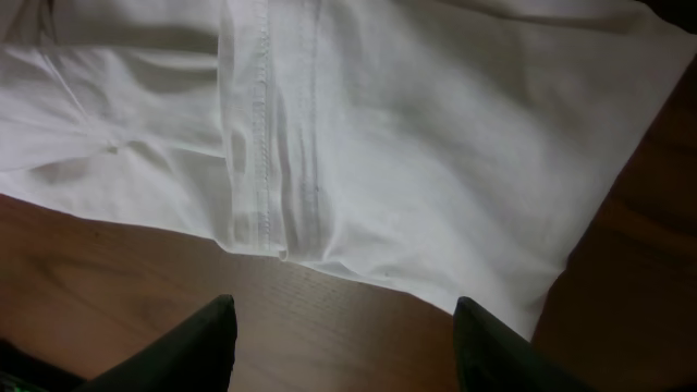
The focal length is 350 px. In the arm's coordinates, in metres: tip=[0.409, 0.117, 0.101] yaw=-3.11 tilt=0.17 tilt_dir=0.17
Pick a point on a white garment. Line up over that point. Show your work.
White garment: at (308, 131)
Where the gripper would land: (376, 192)
Error right in the picture ≈ -0.032 m
Error up in the picture ≈ 0.028 m
Picture right, in the arm's axes = (cos(yaw), sin(yaw)) = (cos(-3.11), sin(-3.11)) = (-1.000, -0.032)
Picture up, in the arm's axes = (-sin(yaw), cos(yaw)) = (0.032, -1.000)
Move = error right · picture right + error up · picture up = -0.032 · (-1.000, -0.032) + 0.028 · (0.032, -1.000) = (0.033, -0.027) m
Goal = tip + move = (0.409, 0.117) + (0.033, -0.027) = (0.442, 0.090) m
Length of the move = √(0.033² + (-0.027)²) = 0.043 m
Already lined up (within 0.02 m)? 0.043 ≥ 0.02, so no
